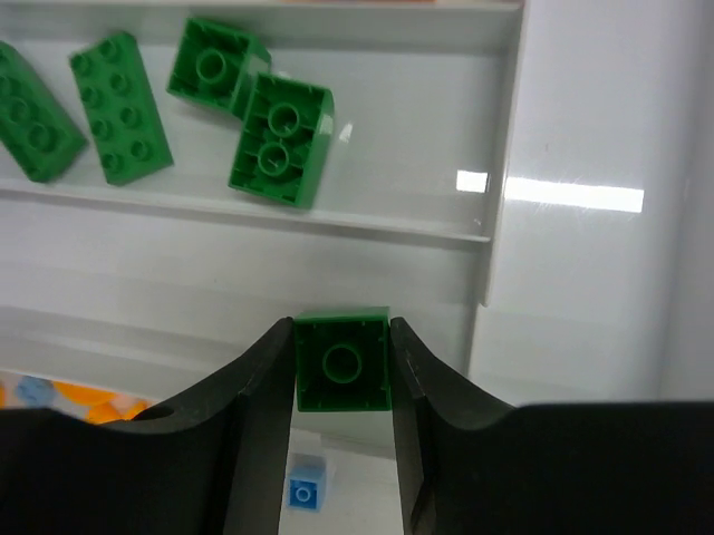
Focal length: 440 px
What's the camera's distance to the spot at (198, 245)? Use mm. 209 millimeters
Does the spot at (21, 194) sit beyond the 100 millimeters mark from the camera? Yes
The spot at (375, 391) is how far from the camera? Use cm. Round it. 15 centimeters
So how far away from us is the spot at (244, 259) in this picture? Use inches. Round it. 8 inches
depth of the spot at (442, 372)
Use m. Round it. 0.10 meters
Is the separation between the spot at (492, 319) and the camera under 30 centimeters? Yes
